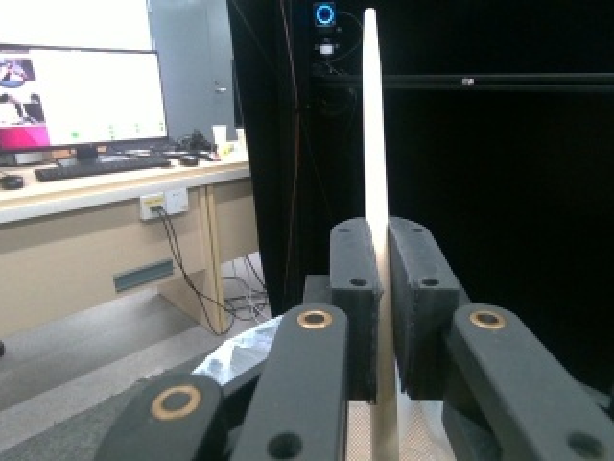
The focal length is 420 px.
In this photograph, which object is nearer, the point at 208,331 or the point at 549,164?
the point at 549,164

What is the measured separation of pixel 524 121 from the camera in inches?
38.70

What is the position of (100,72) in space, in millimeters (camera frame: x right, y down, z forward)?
(-770, -594, 1607)

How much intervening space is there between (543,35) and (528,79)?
0.315ft

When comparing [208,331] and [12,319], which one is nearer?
[12,319]

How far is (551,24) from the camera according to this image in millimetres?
879

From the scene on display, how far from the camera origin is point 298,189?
146.2cm

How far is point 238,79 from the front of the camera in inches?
51.06

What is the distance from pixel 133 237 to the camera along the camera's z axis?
148.1cm

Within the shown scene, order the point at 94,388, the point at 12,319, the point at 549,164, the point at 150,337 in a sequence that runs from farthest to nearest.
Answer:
the point at 150,337 > the point at 94,388 > the point at 12,319 > the point at 549,164

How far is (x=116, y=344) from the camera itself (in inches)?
70.30

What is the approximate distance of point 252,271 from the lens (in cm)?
230.6

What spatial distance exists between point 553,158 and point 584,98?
0.479ft

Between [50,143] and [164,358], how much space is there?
0.909 meters

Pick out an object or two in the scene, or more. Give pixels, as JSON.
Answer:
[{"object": "stick", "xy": [373, 125]}]

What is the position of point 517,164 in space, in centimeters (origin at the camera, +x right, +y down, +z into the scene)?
(53.7, -16.9, 102.7)

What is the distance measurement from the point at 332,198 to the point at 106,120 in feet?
3.067

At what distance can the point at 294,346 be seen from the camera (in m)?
0.064
